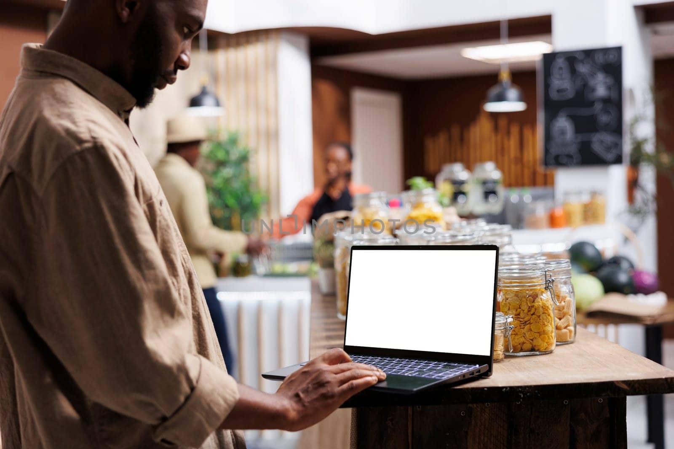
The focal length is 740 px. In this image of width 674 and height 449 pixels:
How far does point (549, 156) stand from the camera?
5961 mm

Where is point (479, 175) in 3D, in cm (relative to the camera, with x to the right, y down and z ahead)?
(87, -30, 455)

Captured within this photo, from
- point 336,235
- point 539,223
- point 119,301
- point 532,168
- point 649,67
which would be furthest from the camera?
point 532,168

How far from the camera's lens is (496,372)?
1.20 metres

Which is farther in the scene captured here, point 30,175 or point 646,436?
point 646,436

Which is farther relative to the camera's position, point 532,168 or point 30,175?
point 532,168

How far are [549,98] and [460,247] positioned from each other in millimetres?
5038

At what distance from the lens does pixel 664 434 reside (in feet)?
12.7

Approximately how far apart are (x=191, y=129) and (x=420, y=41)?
164 inches

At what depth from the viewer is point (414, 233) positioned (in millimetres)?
1808

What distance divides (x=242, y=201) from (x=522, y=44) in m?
2.94

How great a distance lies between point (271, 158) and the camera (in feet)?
24.1

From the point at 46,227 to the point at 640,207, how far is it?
5548 mm

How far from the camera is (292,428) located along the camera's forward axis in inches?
38.5

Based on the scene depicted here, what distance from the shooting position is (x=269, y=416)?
37.4 inches

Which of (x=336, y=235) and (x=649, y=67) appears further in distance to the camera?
(x=649, y=67)

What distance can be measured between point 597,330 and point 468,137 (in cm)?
651

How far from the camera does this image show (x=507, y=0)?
21.0 ft

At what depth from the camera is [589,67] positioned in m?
5.78

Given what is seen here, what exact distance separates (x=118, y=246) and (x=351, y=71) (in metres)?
8.21

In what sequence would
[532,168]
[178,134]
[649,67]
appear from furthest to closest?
1. [532,168]
2. [649,67]
3. [178,134]

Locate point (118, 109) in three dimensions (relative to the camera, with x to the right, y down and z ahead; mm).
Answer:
(-298, -157, 1017)

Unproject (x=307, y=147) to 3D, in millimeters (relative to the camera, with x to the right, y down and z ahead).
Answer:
(-301, -779, 7539)
